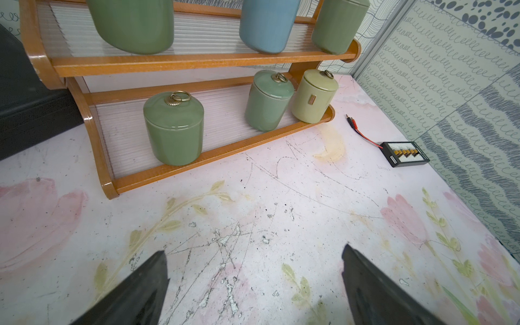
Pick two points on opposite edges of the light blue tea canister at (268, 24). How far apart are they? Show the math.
Physical size ≈ 7.1 cm
Endpoints: (240, 21), (291, 27)
Apparent size = √((291 − 240)² + (27 − 21)²) = 51 px
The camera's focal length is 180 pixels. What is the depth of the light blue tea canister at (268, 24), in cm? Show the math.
Distance from the camera = focal length × physical size ÷ apparent size = 180 × 7.1 ÷ 51 = 25.1 cm
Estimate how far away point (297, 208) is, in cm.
32.9
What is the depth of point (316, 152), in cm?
42.3
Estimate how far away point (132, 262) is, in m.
0.221
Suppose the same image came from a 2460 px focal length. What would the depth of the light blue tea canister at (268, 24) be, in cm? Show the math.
Distance from the camera = focal length × physical size ÷ apparent size = 2460 × 7.1 ÷ 51 = 342.5 cm
